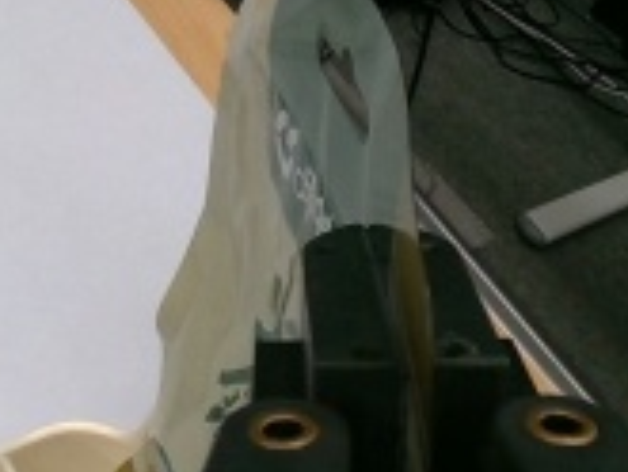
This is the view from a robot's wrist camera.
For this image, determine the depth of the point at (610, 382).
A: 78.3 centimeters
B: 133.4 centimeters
B

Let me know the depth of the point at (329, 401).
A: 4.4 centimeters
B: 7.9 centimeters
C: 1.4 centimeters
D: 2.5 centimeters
B

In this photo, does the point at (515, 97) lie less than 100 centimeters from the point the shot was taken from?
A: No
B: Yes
A

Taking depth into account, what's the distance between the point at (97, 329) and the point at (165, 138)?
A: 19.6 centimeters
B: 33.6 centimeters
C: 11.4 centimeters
C

